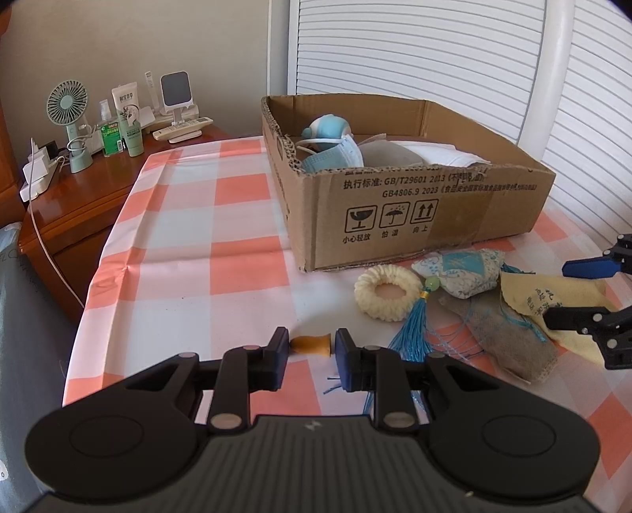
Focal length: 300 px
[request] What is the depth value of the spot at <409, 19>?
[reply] roughly 43.9 centimeters
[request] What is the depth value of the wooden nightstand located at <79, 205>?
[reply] roughly 36.6 centimeters
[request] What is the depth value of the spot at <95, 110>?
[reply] roughly 54.5 centimeters
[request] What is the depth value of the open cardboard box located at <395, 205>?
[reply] roughly 17.8 centimeters
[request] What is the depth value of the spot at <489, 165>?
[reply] roughly 17.7 centimeters
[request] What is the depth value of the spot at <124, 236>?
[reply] roughly 22.5 centimeters
